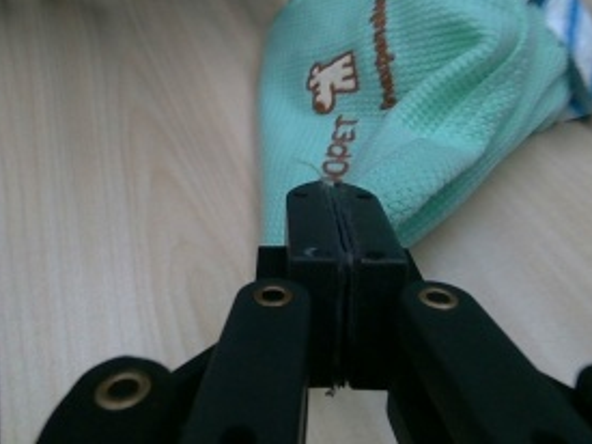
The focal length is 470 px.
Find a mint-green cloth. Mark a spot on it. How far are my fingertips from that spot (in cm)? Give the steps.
Where the fingertips would meet: at (318, 212), depth: about 11.2 cm
Mint-green cloth: at (414, 80), depth: about 15.9 cm
Ahead = object depth - fingertip depth = 15.9 - 11.2 = 4.7 cm
Right of the fingertips: about 3.6 cm
Down from the fingertips: about -4.2 cm
Total distance = sqrt(ahead^2 + right^2 + down^2) = sqrt(4.7^2 + 3.6^2 + (-4.2)^2) = 7.3 cm
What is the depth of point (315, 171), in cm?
17.2
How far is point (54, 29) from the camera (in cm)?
26.5
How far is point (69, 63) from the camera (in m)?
0.25
